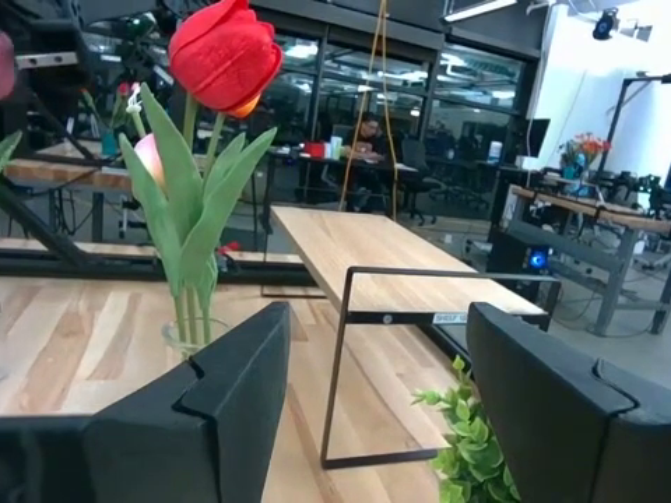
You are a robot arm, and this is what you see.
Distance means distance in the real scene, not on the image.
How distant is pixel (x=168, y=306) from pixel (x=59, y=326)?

135mm

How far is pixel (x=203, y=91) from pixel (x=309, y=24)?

4958mm

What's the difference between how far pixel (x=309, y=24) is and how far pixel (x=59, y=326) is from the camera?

4057mm

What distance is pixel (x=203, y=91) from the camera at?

197mm

